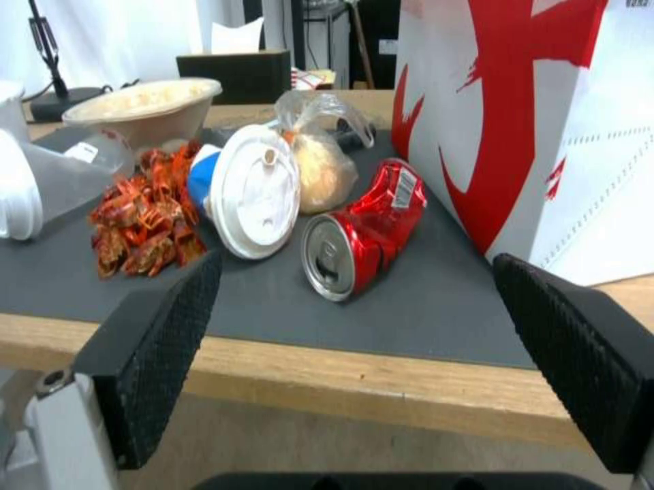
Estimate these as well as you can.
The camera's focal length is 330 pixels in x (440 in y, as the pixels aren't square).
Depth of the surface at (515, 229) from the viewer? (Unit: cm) 25.0 centimetres
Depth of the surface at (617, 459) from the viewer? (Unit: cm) 7.3 centimetres
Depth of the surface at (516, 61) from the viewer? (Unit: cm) 22.9 centimetres
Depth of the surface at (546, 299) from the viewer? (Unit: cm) 9.4 centimetres
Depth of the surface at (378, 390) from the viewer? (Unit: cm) 21.2 centimetres
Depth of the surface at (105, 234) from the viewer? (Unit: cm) 31.1 centimetres
